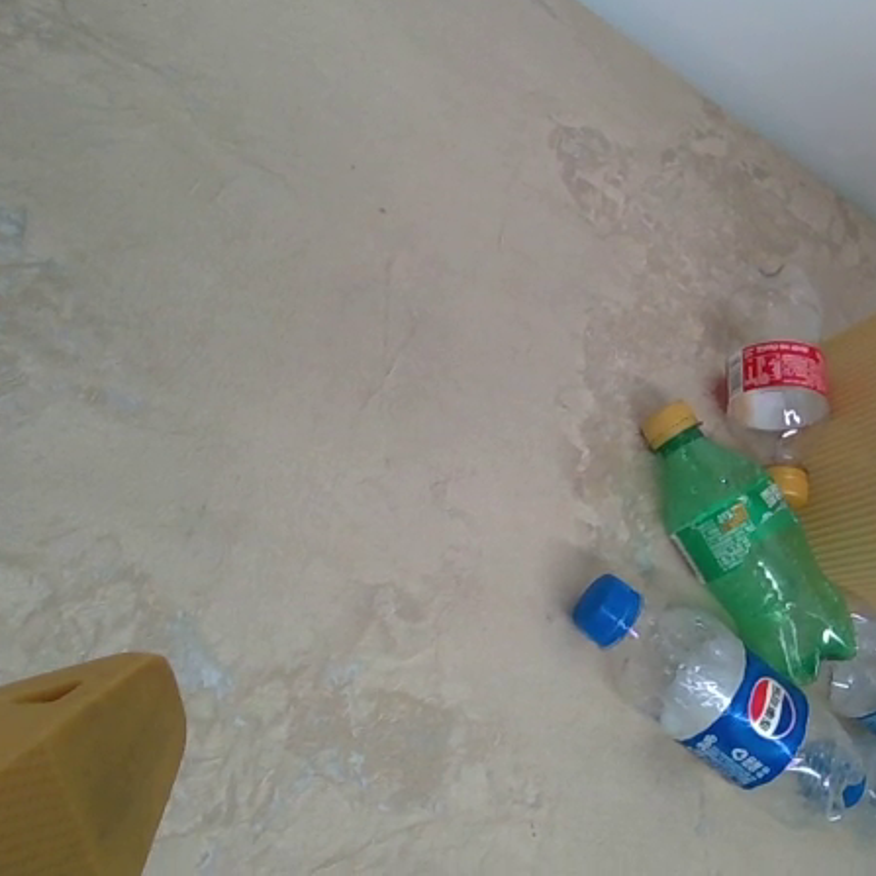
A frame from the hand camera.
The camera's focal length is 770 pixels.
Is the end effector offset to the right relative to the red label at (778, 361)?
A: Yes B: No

B

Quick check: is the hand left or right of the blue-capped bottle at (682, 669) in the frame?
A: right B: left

B

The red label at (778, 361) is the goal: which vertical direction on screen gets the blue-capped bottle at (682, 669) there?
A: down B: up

B

